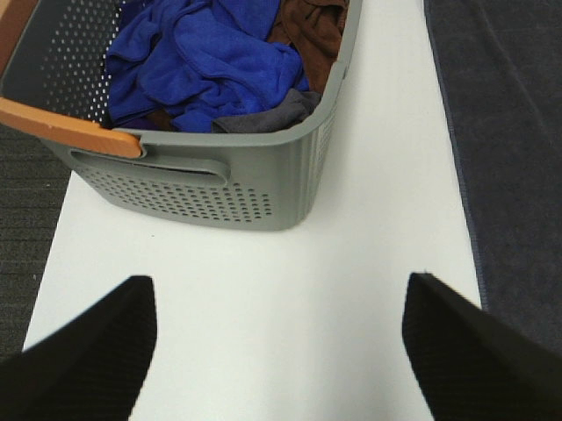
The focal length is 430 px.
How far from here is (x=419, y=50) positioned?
541mm

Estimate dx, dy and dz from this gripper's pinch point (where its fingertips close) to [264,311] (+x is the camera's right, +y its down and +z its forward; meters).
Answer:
(-0.014, 0.081, 0.285)

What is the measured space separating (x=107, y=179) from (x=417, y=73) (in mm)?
373

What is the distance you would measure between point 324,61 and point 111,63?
232 mm

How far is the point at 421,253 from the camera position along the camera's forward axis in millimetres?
424

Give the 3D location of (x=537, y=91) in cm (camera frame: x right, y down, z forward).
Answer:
(29.9, -11.6, 50.7)

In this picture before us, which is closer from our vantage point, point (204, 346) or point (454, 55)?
point (204, 346)

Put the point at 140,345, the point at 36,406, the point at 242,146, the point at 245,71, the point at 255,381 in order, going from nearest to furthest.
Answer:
the point at 36,406
the point at 140,345
the point at 242,146
the point at 255,381
the point at 245,71

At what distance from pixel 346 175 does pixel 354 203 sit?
0.034 meters

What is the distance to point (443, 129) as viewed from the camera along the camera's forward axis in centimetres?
48.8

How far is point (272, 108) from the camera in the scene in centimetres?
43.6

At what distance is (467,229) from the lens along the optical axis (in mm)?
434

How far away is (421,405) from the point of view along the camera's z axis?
14.34 inches

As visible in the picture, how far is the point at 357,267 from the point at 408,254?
52 millimetres

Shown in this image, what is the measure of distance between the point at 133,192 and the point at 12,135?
130.9 centimetres

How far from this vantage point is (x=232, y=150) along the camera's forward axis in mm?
280

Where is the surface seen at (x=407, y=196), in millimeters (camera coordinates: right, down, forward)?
(133, 6, 452)

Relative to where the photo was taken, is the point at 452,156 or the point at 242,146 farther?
the point at 452,156

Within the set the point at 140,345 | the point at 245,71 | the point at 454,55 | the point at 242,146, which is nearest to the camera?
the point at 140,345

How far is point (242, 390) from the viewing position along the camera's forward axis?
1.232 feet

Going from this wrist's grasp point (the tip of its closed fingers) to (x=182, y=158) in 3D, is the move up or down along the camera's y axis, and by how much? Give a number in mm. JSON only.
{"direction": "up", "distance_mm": 54}

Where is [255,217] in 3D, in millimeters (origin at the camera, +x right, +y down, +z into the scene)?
(-22, 24, 396)

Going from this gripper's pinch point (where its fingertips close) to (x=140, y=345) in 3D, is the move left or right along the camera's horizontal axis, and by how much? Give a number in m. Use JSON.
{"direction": "left", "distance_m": 0.034}

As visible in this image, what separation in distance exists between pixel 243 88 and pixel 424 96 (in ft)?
0.721

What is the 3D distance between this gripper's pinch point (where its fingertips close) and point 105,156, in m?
0.227

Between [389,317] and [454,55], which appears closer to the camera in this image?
[389,317]

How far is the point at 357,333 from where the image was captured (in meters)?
0.393
